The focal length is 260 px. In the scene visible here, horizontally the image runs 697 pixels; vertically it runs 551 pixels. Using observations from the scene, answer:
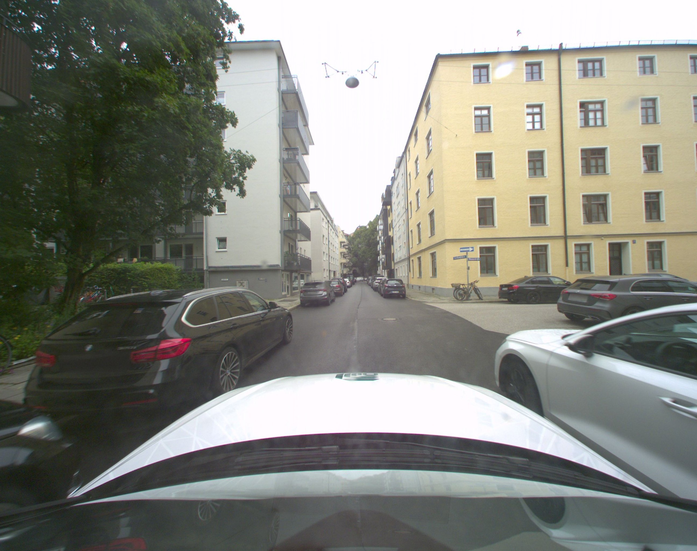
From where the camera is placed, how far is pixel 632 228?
17546 mm

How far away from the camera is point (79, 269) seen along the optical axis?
638 centimetres

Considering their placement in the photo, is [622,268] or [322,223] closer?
[622,268]

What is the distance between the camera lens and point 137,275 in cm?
1559

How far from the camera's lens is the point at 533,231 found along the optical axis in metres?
17.7

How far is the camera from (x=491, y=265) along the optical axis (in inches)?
725

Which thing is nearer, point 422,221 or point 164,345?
point 164,345

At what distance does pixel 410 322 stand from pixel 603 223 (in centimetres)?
1834

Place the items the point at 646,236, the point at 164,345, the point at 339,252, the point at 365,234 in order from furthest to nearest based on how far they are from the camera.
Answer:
1. the point at 365,234
2. the point at 339,252
3. the point at 646,236
4. the point at 164,345

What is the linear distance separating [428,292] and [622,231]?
43.8 feet

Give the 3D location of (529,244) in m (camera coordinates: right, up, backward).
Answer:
(11.94, 2.00, -17.68)

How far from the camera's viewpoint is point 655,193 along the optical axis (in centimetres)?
1772

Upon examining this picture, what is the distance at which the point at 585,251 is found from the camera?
17.8m

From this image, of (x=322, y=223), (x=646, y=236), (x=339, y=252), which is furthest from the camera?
(x=339, y=252)

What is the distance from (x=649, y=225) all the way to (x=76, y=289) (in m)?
29.6

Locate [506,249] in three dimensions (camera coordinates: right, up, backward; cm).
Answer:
(1045, 166, -1776)

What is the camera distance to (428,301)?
16.1 metres

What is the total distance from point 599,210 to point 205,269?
92.5 ft

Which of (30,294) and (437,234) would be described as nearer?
(30,294)

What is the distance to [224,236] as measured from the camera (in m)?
19.5

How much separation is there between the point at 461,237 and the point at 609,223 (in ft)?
32.5

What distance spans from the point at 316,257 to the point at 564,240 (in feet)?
102

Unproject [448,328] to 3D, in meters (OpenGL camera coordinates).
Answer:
(2.68, -1.53, -7.38)
